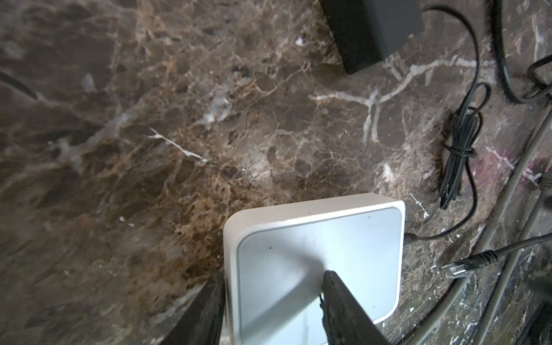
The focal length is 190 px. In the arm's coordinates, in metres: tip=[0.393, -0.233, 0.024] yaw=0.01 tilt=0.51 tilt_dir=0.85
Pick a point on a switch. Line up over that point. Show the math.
Switch: pixel (316, 254)
Spot straight below the gripper: (271, 284)
Gap right in the image ≈ 0.019 m
Gap up in the image ≈ 0.015 m
Image right, in the arm's axes = (cos(yaw), sin(yaw)) = (cos(0.01), sin(0.01)) = (1.000, 0.010)
Image up, in the arm's axes = (-sin(yaw), cos(yaw)) = (-0.010, 1.000)
Move = gap right * image right + gap up * image up = 0.019 * (1.000, 0.010) + 0.015 * (-0.010, 1.000) = (0.019, 0.015) m
New position = tip + move = (0.393, -0.233) + (0.019, 0.015) = (0.412, -0.218) m
Length of the move = sqrt(0.019^2 + 0.015^2) = 0.024 m
Lined up before moving (within 0.02 m)? 0.024 >= 0.02, so no
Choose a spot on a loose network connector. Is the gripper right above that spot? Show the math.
Loose network connector: pixel (454, 267)
Spot straight below the gripper: (271, 284)
Gap right in the image ≈ 0.174 m
Gap up in the image ≈ -0.033 m (measured in the arm's xy plane; from this camera angle, the point appears above the landing spot)
Image right, in the arm's axes = (cos(yaw), sin(yaw)) = (cos(0.01), sin(0.01)) = (1.000, 0.010)
Image up, in the arm's axes = (-sin(yaw), cos(yaw)) = (-0.010, 1.000)
Move = gap right * image right + gap up * image up = 0.174 * (1.000, 0.010) + (-0.033) * (-0.010, 1.000) = (0.174, -0.031) m
New position = tip + move = (0.393, -0.233) + (0.174, -0.031) = (0.567, -0.264) m
Length of the move = sqrt(0.174^2 + (-0.031)^2) = 0.177 m
Lined up (within 0.02 m)? 0.177 >= 0.02, so no
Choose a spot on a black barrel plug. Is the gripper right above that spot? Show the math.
Black barrel plug: pixel (410, 237)
Spot straight below the gripper: (271, 284)
Gap right in the image ≈ 0.124 m
Gap up in the image ≈ -0.003 m
Image right, in the arm's axes = (cos(yaw), sin(yaw)) = (cos(0.01), sin(0.01)) = (1.000, 0.010)
Image up, in the arm's axes = (-sin(yaw), cos(yaw)) = (-0.010, 1.000)
Move = gap right * image right + gap up * image up = 0.124 * (1.000, 0.010) + (-0.003) * (-0.010, 1.000) = (0.124, -0.002) m
New position = tip + move = (0.393, -0.233) + (0.124, -0.002) = (0.517, -0.235) m
Length of the move = sqrt(0.124^2 + (-0.002)^2) = 0.124 m
Lined up (within 0.02 m)? 0.124 >= 0.02, so no
